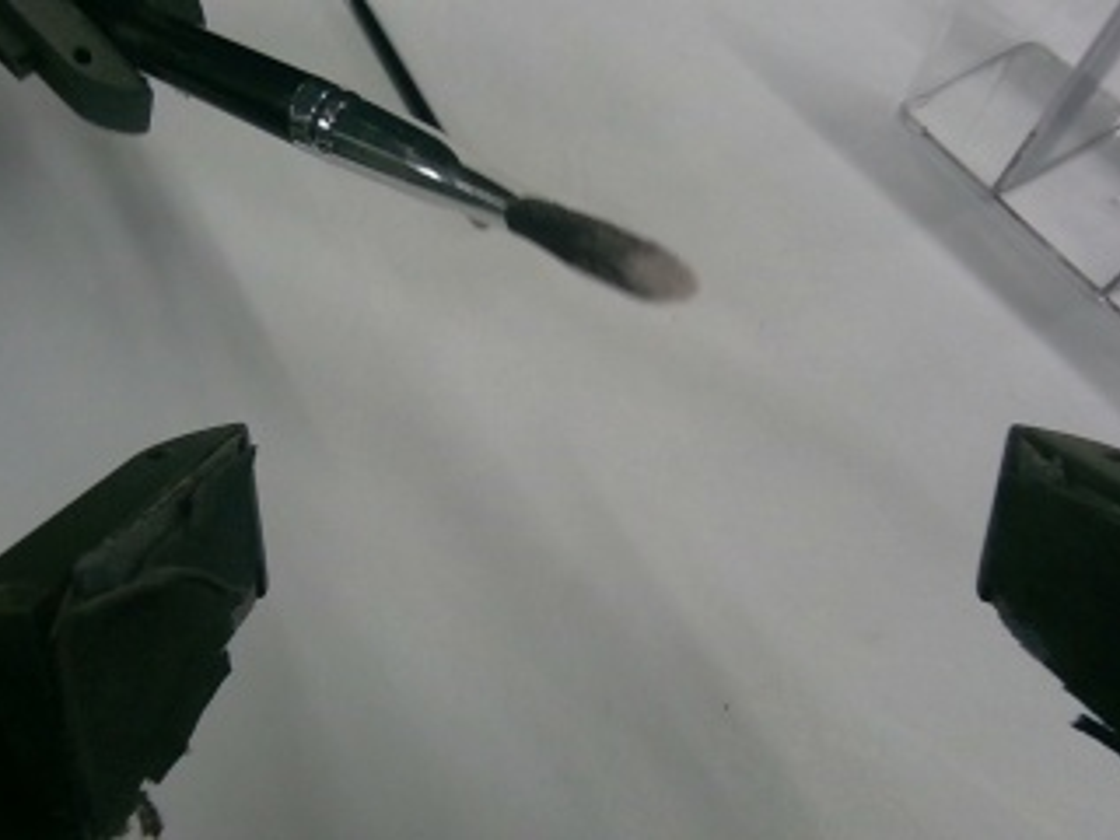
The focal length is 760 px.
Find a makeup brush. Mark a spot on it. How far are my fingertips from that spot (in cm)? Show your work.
Where the fingertips would meet: at (607, 463), depth ≈ 11.2 cm
Makeup brush: at (257, 89), depth ≈ 12.7 cm
Forward = object depth − fingertip depth = 12.7 − 11.2 = 1.5 cm
Right of the fingertips ≈ -5.8 cm
Down from the fingertips ≈ -6.2 cm
Straight-line distance = √(forward² + right² + down²) = √(1.5² + (-5.8)² + (-6.2)²) = 8.6 cm
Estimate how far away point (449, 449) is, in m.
0.20
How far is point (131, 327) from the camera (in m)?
0.23
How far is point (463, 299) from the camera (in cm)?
22.2
